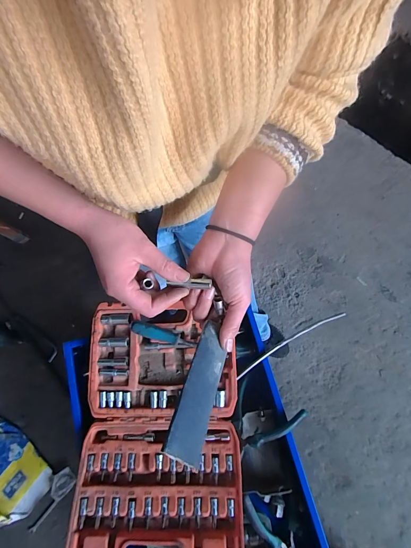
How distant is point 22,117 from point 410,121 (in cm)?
251.1

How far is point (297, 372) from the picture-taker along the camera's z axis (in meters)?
1.190

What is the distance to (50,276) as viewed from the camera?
1.301 m

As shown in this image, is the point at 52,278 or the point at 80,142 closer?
the point at 80,142

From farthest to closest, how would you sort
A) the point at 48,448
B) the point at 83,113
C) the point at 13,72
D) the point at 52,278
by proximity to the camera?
1. the point at 52,278
2. the point at 48,448
3. the point at 83,113
4. the point at 13,72

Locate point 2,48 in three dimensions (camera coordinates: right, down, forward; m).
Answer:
(-0.115, -0.128, 0.173)

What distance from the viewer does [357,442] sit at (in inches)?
43.38

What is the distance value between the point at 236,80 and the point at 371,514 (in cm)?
136.1

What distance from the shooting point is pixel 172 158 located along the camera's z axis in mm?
292

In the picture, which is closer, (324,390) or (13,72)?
(13,72)

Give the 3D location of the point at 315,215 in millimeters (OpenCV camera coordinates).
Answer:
(527, -278, 1464)

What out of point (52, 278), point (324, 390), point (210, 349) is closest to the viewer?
point (210, 349)

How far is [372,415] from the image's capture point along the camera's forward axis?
1.132 meters

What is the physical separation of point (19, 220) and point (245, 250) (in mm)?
1338

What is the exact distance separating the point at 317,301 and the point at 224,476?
3.132ft

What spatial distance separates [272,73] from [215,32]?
49 millimetres

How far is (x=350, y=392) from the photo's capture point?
1.163m

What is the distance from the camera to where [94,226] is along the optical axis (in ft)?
1.030

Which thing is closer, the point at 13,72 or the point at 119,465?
the point at 13,72

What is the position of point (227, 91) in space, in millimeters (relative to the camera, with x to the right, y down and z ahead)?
(15, -131, 220)

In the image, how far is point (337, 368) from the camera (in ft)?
3.910

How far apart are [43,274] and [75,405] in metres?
0.947

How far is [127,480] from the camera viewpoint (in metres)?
0.461
